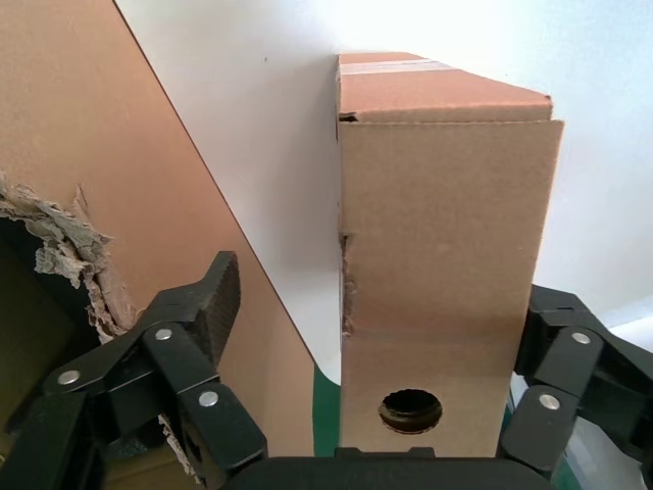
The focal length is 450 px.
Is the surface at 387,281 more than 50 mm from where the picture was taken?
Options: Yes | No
Yes
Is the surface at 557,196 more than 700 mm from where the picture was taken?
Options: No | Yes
No
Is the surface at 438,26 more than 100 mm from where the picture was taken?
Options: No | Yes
Yes
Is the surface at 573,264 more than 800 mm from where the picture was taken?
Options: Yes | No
No
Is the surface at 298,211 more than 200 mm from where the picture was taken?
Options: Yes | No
Yes
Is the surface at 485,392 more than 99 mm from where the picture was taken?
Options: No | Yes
Yes
